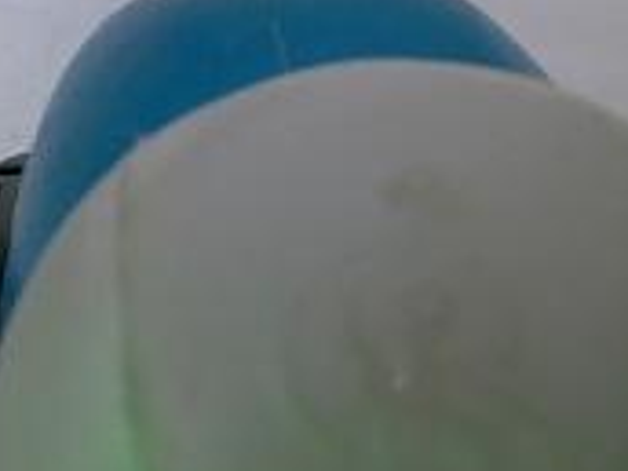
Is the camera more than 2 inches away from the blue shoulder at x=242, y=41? yes
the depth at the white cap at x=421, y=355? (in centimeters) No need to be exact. around 7 centimeters
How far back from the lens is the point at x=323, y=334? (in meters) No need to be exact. around 0.07 meters
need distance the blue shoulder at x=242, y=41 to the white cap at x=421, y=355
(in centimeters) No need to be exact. around 4 centimeters
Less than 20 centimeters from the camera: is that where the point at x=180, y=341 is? yes
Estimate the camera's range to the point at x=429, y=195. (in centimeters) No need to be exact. around 7 centimeters
